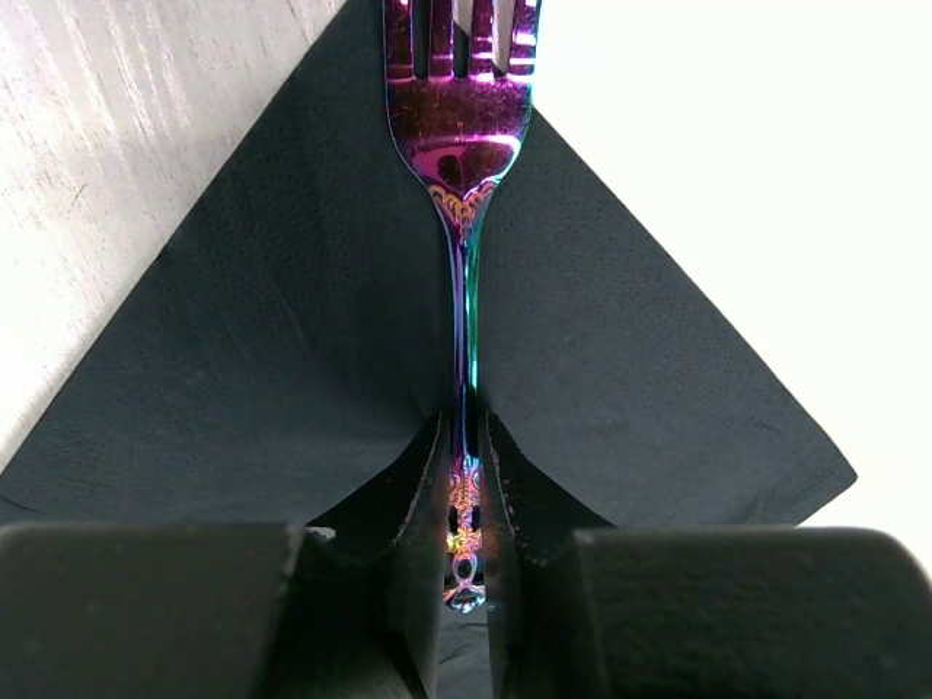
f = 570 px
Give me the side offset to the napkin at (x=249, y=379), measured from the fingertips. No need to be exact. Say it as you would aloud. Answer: Left by five centimetres
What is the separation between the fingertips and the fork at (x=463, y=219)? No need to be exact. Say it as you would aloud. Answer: Six centimetres
